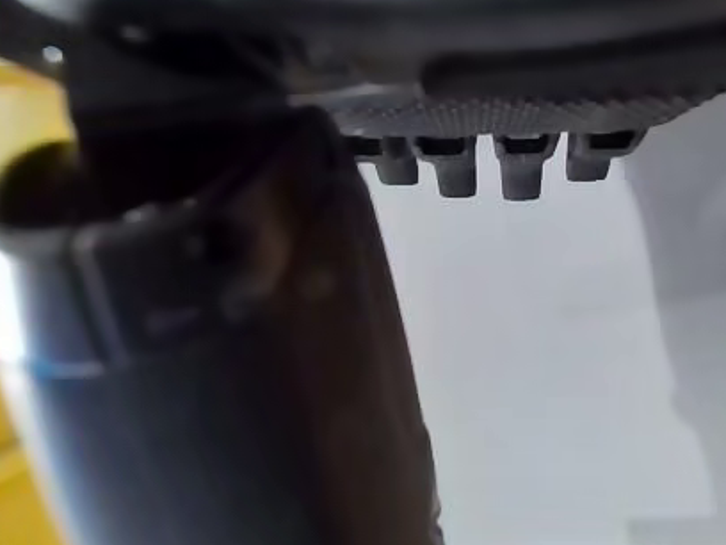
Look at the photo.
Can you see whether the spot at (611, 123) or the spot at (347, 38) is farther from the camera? the spot at (611, 123)
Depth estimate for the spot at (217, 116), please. 5.9 cm
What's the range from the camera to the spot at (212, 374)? 5.8 cm
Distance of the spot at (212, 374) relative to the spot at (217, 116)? 2.7 cm
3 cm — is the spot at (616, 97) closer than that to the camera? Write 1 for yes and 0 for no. 0
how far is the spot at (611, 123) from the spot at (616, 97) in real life 2.2 cm
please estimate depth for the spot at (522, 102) 6.2 cm
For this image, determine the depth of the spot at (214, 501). 6.3 cm
